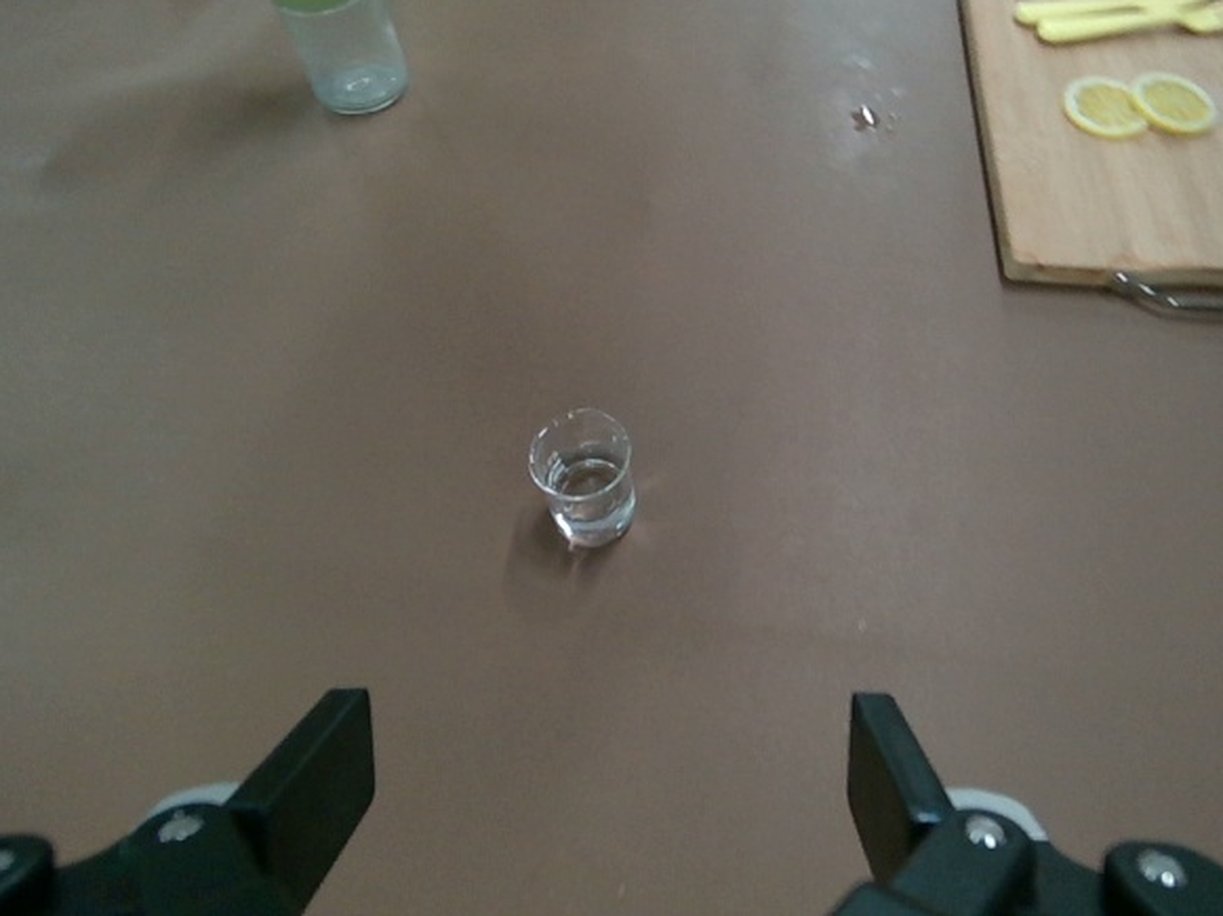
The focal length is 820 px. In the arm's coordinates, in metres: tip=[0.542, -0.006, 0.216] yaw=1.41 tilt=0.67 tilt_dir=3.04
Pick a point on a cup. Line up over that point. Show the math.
Cup: at (579, 451)
Where the gripper would land: (671, 817)
Offset right in the image ≈ -0.048 m
Offset up in the image ≈ 0.185 m
Image right, in the arm's axes = (cos(yaw), sin(yaw)) = (cos(1.41), sin(1.41)) = (0.160, 0.987)
Image up, in the arm's axes = (-sin(yaw), cos(yaw)) = (-0.987, 0.160)
Move = offset right · image right + offset up · image up = -0.048 · (0.160, 0.987) + 0.185 · (-0.987, 0.160) = (-0.190, -0.018) m
New position = tip + move = (0.542, -0.006) + (-0.190, -0.018) = (0.352, -0.024) m
Distance to move = √((-0.190)² + (-0.018)²) = 0.191 m
Lined up to begin with (within 0.02 m)? 0.191 ≥ 0.02, so no
